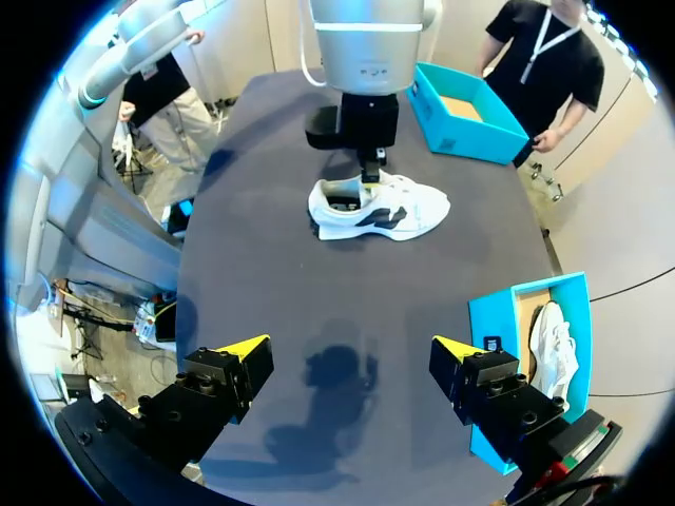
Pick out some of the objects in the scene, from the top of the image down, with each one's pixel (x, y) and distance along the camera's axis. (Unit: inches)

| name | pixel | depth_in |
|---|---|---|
| blue cardboard box | [499, 137] | 17.6 |
| white sneaker | [400, 209] | 15.5 |

